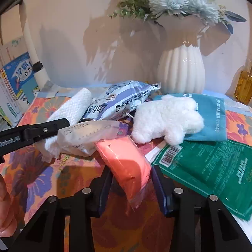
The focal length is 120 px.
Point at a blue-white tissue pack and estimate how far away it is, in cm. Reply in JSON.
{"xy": [122, 101], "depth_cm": 15.0}
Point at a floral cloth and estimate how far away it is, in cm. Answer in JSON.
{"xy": [32, 174], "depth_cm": 14.3}
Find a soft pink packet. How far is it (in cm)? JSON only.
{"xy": [125, 161], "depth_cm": 10.9}
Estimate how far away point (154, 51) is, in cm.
23.2
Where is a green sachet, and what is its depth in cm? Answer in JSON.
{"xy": [213, 170], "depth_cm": 9.4}
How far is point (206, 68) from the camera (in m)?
0.224
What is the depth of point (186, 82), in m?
0.158
